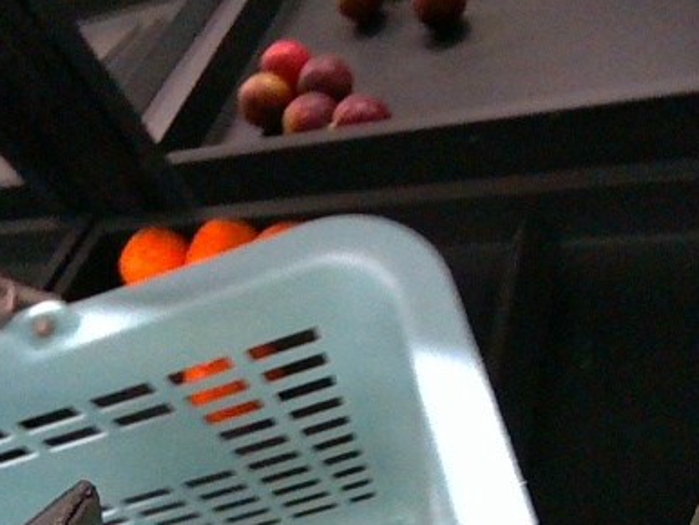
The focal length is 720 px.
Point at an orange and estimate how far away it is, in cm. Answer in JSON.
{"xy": [153, 252], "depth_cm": 84.7}
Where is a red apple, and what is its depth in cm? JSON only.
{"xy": [287, 55], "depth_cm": 103.3}
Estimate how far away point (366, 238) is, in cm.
22.7
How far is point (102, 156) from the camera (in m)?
0.84
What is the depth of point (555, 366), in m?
0.64
